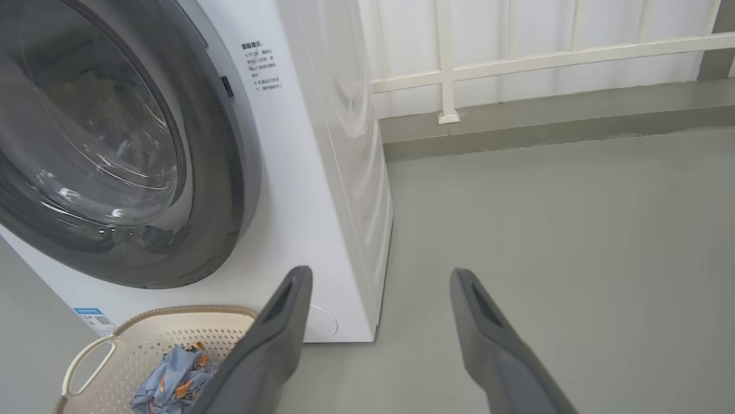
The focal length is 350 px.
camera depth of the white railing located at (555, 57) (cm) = 107
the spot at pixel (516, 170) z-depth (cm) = 101
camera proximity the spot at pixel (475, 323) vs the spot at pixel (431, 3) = spot at pixel (475, 323)
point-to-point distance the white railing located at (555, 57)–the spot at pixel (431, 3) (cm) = 41
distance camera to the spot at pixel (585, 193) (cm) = 85
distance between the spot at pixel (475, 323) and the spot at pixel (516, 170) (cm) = 102
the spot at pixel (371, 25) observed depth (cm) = 110
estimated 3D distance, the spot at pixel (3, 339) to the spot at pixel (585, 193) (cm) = 146
